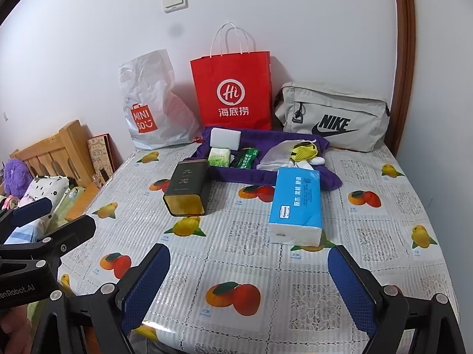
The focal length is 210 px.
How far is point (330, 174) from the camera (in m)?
0.452
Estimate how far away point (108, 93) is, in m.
0.698
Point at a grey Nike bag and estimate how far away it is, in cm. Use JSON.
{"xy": [334, 116], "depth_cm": 54.0}
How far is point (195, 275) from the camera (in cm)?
31.7
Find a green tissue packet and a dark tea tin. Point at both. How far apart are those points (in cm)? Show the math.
Green tissue packet: pixel (219, 156), depth ≈ 52.1 cm
Dark tea tin: pixel (187, 186), depth ≈ 39.9 cm
Difference in the image plane ≈ 8.9 cm
Depth difference = 52.1 − 39.9 = 12.2 cm
Distance = √(difference in the image plane² + depth difference²) = √(8.9² + 12.2²) = 15.1 cm
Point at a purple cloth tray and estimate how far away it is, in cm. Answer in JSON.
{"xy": [232, 176], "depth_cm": 48.7}
